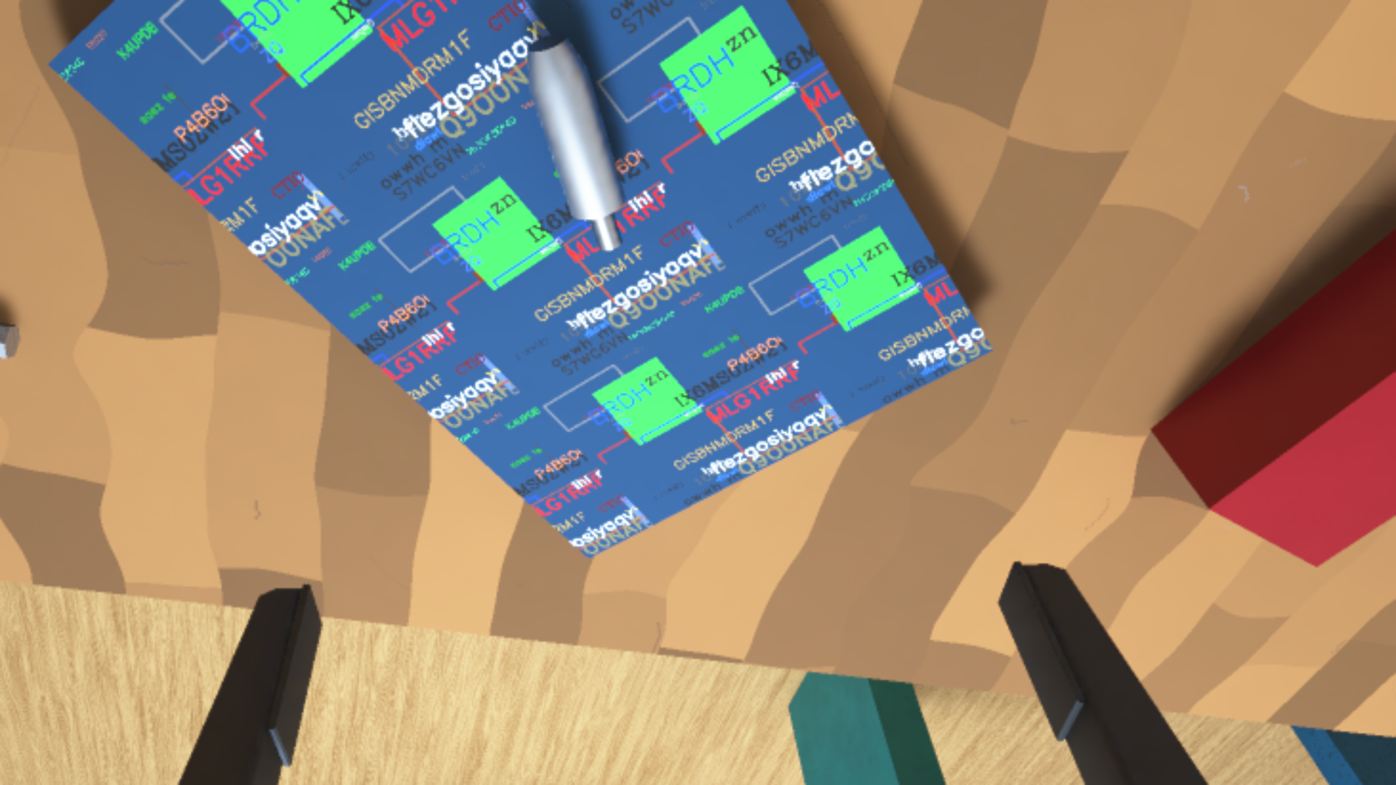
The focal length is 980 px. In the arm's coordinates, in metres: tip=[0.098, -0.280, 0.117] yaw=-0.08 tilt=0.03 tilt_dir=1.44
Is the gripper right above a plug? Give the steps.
Plug: pixel (575, 134)
Spot straight below the gripper: (619, 207)
Gap right in the picture ~ -0.009 m
Gap up in the picture ~ 0.022 m
Picture right, in the arm's axes = (cos(yaw), sin(yaw)) = (cos(-0.08), sin(-0.08)) = (0.997, -0.080)
Picture up, in the arm's axes = (-sin(yaw), cos(yaw)) = (0.080, 0.997)
Move = gap right * picture right + gap up * picture up = -0.009 * (0.997, -0.080) + 0.022 * (0.080, 0.997) = (-0.007, 0.023) m
New position = tip + move = (0.098, -0.280) + (-0.007, 0.023) = (0.091, -0.257) m
Length of the move = sqrt((-0.007)**2 + 0.023**2) = 0.024 m
Lined up (within 0.02 m)? 0.024 >= 0.02, so no
